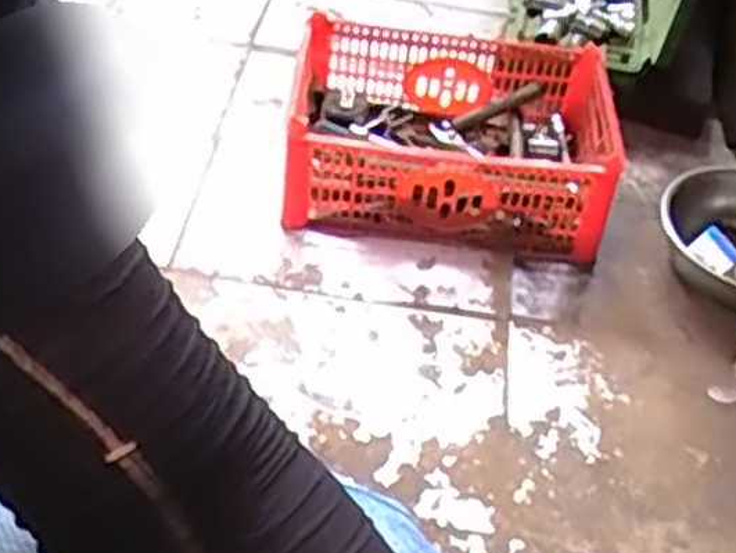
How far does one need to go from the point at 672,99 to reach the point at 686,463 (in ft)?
1.813

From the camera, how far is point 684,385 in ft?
3.620

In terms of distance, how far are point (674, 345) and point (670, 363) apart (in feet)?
0.080

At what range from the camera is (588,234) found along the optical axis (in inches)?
46.74

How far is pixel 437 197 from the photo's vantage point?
3.773 ft

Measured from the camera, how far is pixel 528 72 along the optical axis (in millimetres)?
1280

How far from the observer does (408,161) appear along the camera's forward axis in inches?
44.57

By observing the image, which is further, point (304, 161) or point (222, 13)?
point (222, 13)

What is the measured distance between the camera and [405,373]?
107.6 cm

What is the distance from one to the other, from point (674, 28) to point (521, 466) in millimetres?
605

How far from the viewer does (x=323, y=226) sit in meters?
1.200

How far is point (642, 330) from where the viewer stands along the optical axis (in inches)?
45.42

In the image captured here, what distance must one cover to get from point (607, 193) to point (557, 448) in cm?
31.3

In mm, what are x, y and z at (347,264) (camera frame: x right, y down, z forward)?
(-24, -14, 1169)

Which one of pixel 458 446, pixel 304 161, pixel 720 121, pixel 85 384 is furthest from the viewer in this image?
pixel 720 121

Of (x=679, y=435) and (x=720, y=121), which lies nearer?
(x=679, y=435)

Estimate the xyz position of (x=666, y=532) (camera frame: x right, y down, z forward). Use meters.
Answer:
(0.288, 0.248, 0.973)

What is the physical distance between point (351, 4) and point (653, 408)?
76.3 cm

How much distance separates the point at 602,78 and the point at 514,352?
1.186 ft

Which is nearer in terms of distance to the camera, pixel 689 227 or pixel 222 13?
pixel 689 227

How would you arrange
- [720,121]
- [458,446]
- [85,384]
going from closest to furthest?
[85,384], [458,446], [720,121]

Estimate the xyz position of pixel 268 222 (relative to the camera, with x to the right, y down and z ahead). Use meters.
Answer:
(-0.129, -0.070, 1.318)

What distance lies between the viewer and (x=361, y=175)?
45.45 inches
